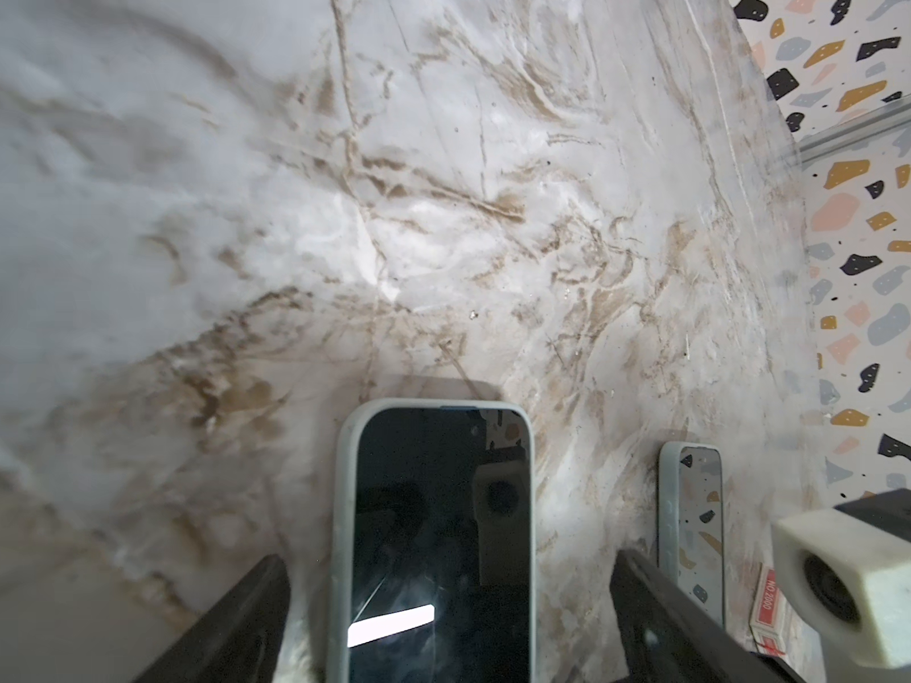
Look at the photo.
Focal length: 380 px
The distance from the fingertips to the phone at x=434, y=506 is 2.5 cm.
